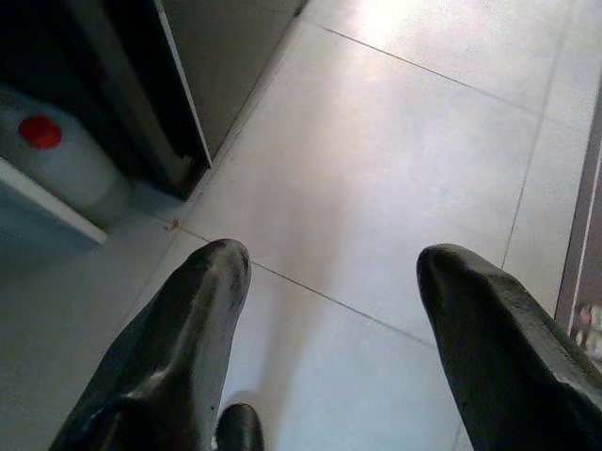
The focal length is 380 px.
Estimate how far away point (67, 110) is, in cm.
52.9
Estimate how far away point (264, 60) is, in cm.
82.3
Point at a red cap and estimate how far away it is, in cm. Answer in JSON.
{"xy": [39, 131], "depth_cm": 48.8}
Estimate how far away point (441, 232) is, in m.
0.778
